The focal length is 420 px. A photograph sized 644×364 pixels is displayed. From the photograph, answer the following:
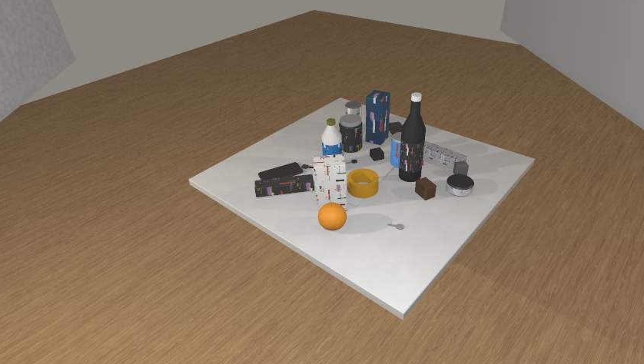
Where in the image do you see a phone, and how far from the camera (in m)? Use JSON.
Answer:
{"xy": [281, 171], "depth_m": 1.483}

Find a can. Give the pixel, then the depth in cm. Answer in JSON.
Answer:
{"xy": [459, 185], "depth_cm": 131.7}

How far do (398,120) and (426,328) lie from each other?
39.67 inches

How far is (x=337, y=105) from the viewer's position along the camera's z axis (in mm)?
1918

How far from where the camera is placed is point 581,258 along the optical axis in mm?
2300

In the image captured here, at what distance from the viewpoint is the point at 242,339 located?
2.000 meters

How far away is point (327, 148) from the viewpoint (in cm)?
141.1

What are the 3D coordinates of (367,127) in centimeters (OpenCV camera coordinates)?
(17.6, -21.2, 159.5)

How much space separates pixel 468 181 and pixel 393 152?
0.271m

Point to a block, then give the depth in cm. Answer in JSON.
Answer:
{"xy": [376, 153], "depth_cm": 150.4}

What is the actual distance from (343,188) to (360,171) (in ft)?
0.506

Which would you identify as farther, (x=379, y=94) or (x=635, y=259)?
(x=635, y=259)

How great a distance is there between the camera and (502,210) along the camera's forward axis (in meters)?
2.665

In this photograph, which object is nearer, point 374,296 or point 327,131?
point 374,296

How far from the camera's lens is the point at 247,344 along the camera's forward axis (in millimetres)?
1978

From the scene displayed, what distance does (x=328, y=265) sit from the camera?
3.669 feet

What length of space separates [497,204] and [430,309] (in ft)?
3.172

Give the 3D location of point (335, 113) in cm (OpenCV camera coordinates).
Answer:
(6.1, -30.8, 185.5)

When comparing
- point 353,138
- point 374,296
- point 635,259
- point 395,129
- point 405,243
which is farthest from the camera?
point 635,259

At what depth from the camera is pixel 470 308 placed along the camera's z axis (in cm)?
207.4
